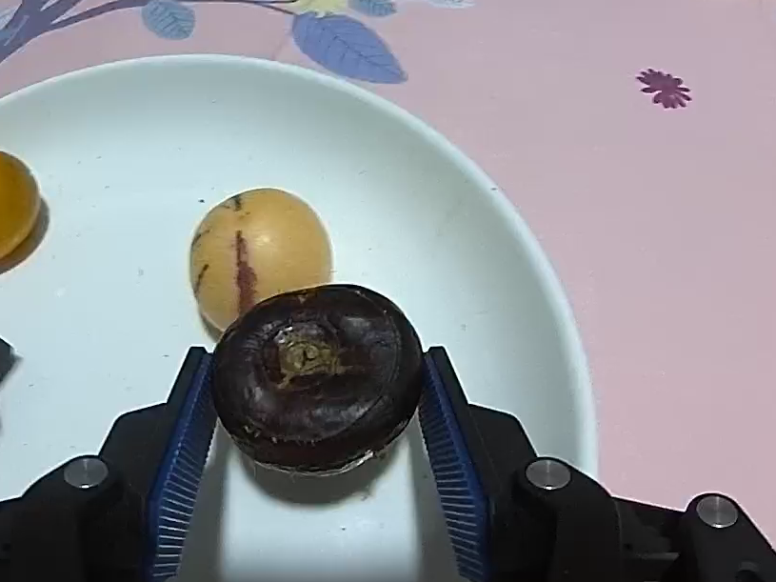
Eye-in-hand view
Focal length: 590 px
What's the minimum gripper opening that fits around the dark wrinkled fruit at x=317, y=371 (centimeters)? 4.0 cm
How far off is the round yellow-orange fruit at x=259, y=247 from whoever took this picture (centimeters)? 14.3 cm
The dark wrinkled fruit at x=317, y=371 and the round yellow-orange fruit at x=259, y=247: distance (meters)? 0.043 m
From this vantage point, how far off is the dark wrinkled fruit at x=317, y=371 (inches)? 4.3 in
